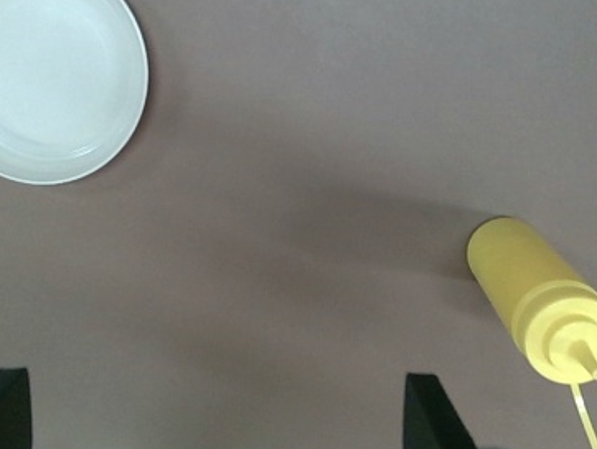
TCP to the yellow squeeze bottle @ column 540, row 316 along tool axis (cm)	23.0
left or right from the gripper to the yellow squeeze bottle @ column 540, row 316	right
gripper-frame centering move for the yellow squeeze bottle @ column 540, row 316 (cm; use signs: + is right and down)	(18.7, 6.9)
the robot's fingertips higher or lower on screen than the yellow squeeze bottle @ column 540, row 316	lower
